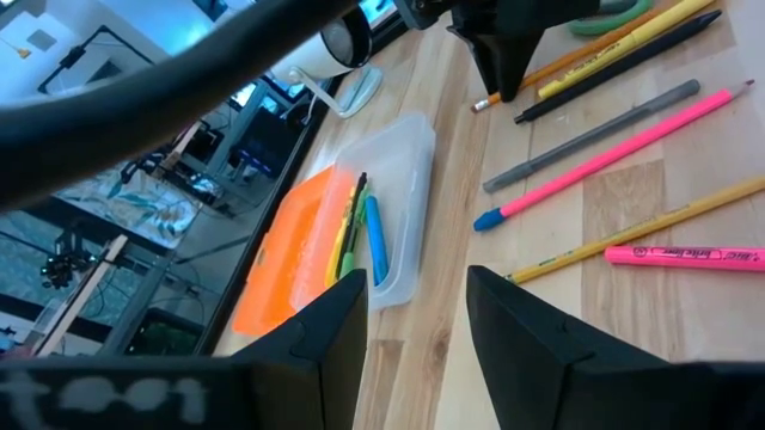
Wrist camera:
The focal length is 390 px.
Keeping the gripper fixed, to line up with it the blue pen @ x=371, y=203 would have to be pushed in this view to the right.
With respect to the fingertips, the yellow pencil @ x=742, y=190 shows up on the right side of the frame.
Relative to the pink highlighter @ x=715, y=258, the blue pen @ x=371, y=203 is, in the camera's directions, 169 millimeters left, 35 millimeters up and 236 millimeters forward.
